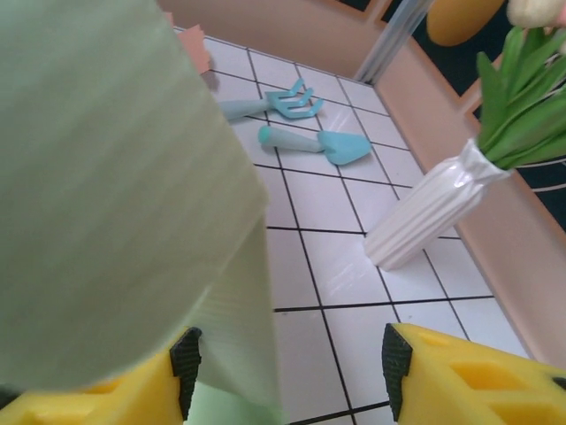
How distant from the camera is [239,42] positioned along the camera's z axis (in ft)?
2.244

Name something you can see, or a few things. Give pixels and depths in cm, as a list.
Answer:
- blue toy rake (283, 99): 58.5 cm
- blue toy trowel (317, 144): 52.4 cm

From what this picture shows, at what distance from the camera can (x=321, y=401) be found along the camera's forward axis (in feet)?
1.015

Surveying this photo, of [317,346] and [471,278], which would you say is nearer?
[317,346]

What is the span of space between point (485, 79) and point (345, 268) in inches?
9.39

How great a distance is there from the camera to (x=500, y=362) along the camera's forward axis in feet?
0.224

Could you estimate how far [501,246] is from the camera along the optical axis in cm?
53.6

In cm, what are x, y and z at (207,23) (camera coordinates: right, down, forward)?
(-13.9, -35.6, 64.2)

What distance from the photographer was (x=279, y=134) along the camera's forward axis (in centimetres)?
47.3

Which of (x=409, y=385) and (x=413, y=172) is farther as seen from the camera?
(x=413, y=172)

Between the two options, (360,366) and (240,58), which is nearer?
(360,366)

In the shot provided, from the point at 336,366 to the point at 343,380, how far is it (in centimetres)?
1.4

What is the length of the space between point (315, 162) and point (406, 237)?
18.6 cm

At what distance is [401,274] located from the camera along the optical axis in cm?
45.1

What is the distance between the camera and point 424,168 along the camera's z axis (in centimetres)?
64.7

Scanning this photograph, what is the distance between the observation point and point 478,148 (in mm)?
323

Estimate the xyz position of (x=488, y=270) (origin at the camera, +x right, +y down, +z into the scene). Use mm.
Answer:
(320, 84, 539)

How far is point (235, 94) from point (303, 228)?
252 mm
